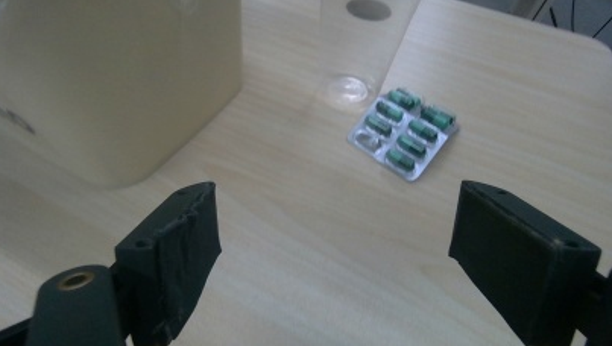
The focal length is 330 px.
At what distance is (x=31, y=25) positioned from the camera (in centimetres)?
11.3

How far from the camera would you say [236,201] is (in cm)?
20.1

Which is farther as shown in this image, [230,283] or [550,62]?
[550,62]

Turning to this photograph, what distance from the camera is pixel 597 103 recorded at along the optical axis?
0.951 feet

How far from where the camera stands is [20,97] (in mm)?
142

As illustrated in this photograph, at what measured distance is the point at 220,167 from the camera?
0.706 ft

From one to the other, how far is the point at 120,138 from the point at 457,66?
28.6 centimetres

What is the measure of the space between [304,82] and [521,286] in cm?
23.1

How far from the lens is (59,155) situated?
187 mm

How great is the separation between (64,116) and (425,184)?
0.207 metres

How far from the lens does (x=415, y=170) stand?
221 millimetres

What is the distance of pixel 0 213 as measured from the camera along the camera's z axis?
184 millimetres

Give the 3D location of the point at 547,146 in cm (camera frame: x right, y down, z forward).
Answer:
(18.5, -2.0, 25.2)

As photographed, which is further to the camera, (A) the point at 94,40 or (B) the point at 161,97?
(B) the point at 161,97

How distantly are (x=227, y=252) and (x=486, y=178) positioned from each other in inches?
7.10

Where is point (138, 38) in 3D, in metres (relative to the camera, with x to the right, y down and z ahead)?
(-0.076, -0.061, 0.150)

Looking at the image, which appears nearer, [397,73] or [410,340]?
[410,340]
